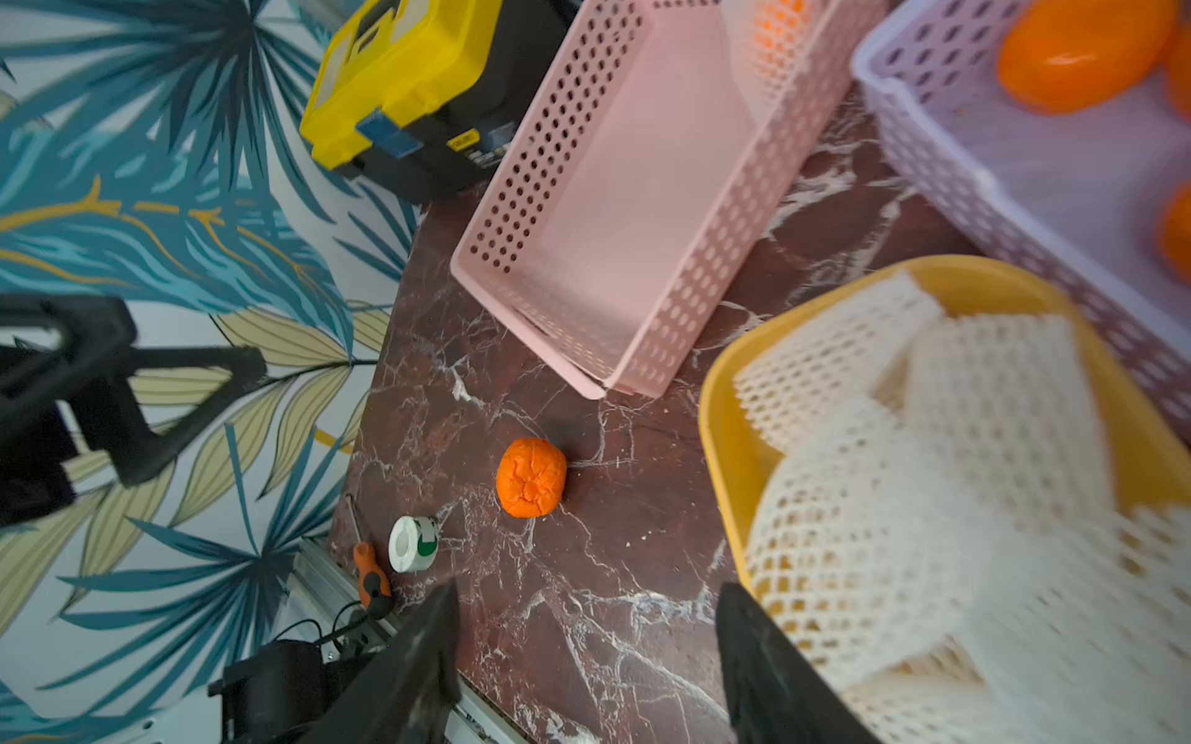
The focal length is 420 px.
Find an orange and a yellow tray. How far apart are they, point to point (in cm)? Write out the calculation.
Orange: at (531, 473), depth ≈ 35.0 cm
Yellow tray: at (974, 285), depth ≈ 19.4 cm
Offset in the image plane ≈ 25.5 cm
Depth offset = 35.0 − 19.4 = 15.6 cm
Total distance = √(offset in the image plane² + depth offset²) = √(25.5² + 15.6²) = 29.9 cm
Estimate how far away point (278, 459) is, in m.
0.626
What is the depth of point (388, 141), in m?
0.504
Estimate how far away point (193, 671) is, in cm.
56.6
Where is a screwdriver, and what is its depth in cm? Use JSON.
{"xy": [374, 582], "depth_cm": 48.2}
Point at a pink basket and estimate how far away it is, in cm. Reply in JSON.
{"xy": [688, 99], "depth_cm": 40.1}
